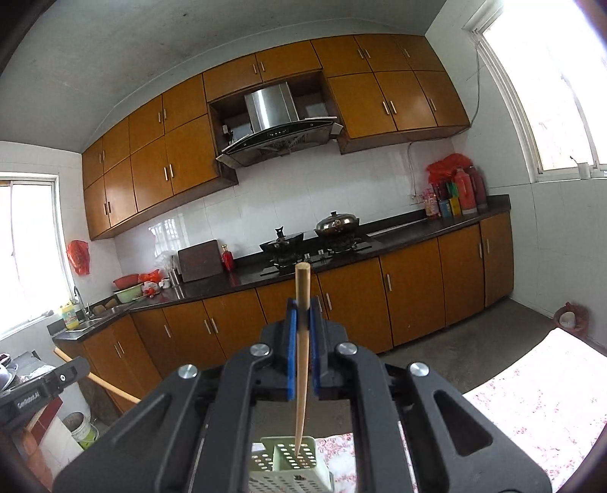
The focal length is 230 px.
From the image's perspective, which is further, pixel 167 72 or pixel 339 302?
pixel 167 72

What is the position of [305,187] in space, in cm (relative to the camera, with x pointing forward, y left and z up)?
(184.8, -2.6, 48.2)

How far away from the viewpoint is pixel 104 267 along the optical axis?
176.8cm

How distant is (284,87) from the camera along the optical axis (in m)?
1.45

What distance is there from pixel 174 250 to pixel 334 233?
1494 mm

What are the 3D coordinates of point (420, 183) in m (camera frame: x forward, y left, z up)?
(1.799, -1.024, 0.559)

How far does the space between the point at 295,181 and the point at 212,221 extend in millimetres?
790

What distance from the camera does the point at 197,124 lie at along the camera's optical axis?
56.80 inches

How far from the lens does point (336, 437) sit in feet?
1.14

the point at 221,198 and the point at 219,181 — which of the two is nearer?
the point at 219,181

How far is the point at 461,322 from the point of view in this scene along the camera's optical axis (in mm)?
1413

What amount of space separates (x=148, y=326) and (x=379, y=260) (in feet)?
5.72

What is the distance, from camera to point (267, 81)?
4.580 feet

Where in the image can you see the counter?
(539, 383)

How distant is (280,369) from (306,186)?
185.5 cm

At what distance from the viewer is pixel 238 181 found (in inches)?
73.38

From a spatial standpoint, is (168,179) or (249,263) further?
(249,263)

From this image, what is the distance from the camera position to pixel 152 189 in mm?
1521
